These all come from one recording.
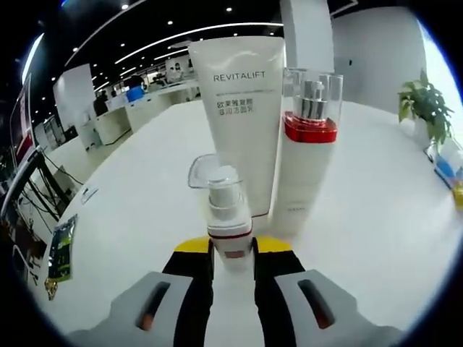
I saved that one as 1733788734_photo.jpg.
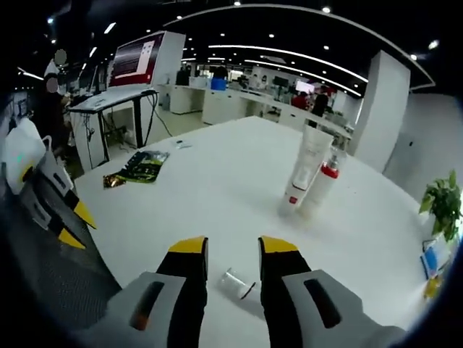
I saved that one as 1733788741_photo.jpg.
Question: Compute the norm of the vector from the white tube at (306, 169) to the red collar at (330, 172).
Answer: 1.9 in

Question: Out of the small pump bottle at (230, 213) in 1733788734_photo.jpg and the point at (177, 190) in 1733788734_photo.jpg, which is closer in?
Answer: The small pump bottle at (230, 213) in 1733788734_photo.jpg

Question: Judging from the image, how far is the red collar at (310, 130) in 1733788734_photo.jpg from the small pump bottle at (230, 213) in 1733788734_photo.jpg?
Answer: 2.7 in

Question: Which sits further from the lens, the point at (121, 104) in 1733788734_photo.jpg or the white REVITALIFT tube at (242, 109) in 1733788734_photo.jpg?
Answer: The point at (121, 104) in 1733788734_photo.jpg

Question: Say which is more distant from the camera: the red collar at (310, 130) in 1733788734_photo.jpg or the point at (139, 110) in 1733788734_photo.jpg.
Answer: The point at (139, 110) in 1733788734_photo.jpg

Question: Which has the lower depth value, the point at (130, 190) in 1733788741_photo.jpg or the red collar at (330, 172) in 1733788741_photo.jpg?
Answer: The red collar at (330, 172) in 1733788741_photo.jpg

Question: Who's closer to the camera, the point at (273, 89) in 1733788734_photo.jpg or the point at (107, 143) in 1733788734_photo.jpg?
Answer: The point at (273, 89) in 1733788734_photo.jpg

